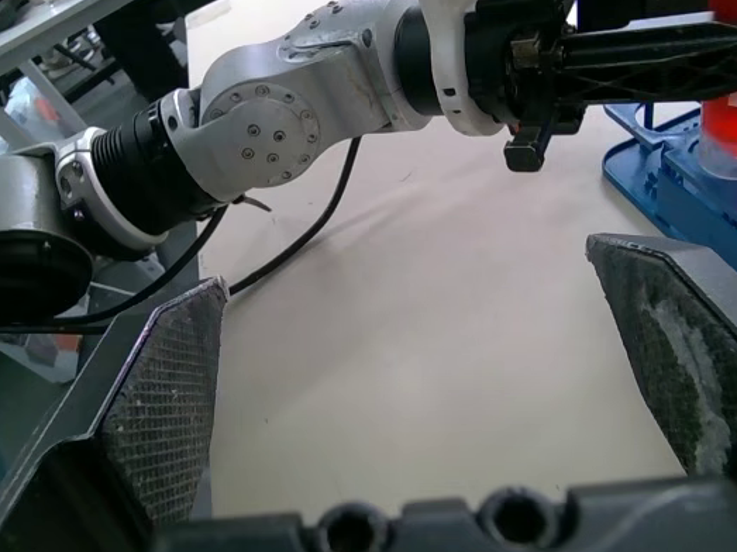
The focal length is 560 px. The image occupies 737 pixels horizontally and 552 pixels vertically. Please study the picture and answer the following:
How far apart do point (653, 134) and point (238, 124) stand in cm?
17.9

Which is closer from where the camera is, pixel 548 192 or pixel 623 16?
pixel 623 16

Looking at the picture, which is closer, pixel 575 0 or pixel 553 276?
pixel 575 0

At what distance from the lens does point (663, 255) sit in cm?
7.8

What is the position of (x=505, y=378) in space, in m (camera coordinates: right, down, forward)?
(0.056, 0.042, 0.232)

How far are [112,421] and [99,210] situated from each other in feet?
0.73

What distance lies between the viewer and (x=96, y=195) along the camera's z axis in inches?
9.94

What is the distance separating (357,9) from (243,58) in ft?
0.17

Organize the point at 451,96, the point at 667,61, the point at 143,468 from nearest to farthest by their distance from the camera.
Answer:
the point at 143,468 < the point at 667,61 < the point at 451,96

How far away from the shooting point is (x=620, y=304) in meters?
0.09

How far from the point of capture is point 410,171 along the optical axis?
0.34 meters

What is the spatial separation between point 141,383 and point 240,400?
0.652ft

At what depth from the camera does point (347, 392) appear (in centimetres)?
24.8

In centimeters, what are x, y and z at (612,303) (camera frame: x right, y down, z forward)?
(4.2, 0.5, 9.7)

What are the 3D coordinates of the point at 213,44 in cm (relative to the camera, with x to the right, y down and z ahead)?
(-16.5, -24.6, 57.9)

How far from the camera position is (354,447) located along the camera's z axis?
0.23m

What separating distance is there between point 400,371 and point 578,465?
0.264 ft

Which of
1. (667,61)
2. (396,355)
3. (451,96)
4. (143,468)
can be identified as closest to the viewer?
(143,468)

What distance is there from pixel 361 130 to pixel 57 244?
0.15 m

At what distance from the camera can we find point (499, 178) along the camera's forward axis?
313 mm

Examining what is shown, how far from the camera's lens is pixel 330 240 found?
321mm

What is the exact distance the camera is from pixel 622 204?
0.27 metres

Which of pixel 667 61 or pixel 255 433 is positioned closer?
pixel 667 61
